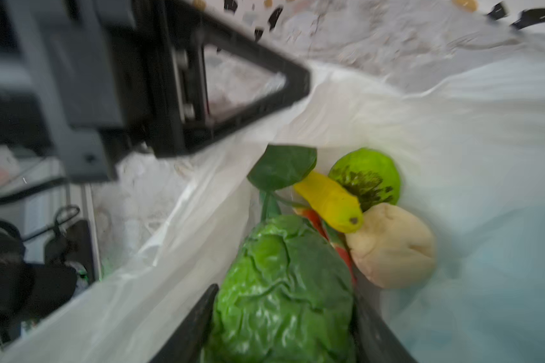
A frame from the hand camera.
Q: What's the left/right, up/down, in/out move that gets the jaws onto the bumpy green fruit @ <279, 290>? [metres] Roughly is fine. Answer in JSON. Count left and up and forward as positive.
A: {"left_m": 0.00, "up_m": 0.02, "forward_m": -0.01}
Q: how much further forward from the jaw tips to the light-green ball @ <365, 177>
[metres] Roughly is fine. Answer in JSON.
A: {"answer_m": 0.13}
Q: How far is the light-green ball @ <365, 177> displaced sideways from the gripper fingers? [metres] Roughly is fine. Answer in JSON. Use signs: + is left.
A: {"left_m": -0.09}
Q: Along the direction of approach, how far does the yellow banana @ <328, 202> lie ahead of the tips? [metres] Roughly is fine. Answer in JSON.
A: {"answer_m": 0.09}
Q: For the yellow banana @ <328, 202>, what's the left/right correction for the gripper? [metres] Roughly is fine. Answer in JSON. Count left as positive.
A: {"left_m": -0.04}
